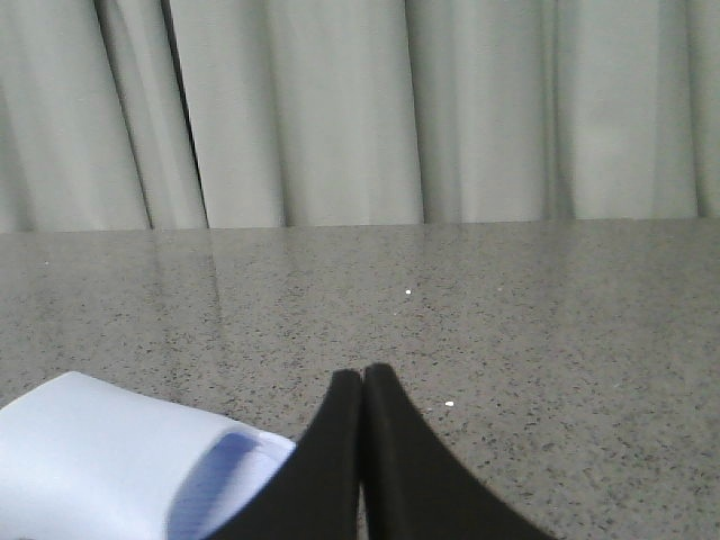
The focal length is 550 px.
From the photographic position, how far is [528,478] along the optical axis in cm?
24.3

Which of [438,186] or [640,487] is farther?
[438,186]

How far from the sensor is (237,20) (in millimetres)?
603

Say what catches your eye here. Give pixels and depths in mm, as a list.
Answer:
- pale slipper strap [125,466]: 198 mm

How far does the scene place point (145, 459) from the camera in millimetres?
202

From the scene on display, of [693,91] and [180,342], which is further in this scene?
[693,91]

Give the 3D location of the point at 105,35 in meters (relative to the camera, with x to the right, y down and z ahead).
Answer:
(-0.298, -0.257, 0.640)

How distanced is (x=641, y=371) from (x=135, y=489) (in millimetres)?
270

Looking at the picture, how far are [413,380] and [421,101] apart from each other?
38.7 cm

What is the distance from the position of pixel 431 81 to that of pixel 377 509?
579 mm

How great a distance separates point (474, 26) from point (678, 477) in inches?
18.64

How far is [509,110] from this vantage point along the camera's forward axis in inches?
23.54

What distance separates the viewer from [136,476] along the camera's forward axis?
195mm

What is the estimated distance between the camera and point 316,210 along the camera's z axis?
67.6cm

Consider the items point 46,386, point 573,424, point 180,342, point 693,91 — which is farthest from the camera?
point 693,91

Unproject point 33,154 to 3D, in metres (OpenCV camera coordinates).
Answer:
(-0.421, -0.132, 0.706)

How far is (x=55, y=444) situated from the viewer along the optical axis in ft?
0.655

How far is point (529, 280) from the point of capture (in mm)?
459
